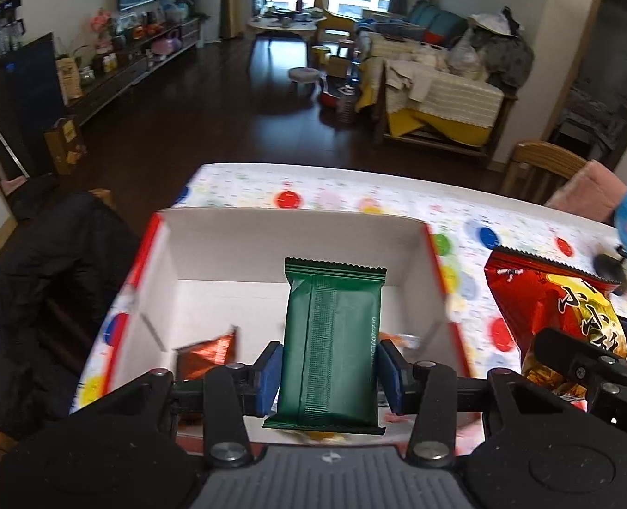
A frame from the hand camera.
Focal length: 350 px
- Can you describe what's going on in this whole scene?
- A black gripper holds a dark green packet above an open white box with red edges, which has a few shiny items inside. The box sits on a table with a colourful dotted cover, and a red and yellow snack bag is off to the right. Behind it is a home interior with a dark, glossy floor, furniture and bright light at the far end.
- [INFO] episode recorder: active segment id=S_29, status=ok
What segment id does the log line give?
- S_29
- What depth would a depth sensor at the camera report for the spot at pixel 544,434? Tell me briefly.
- It's 53 millimetres away.
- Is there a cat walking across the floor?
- No, there's no cat in view.
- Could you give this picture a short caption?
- Gripper holding a green packet over a box
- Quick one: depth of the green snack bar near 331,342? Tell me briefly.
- Roughly 151 millimetres.
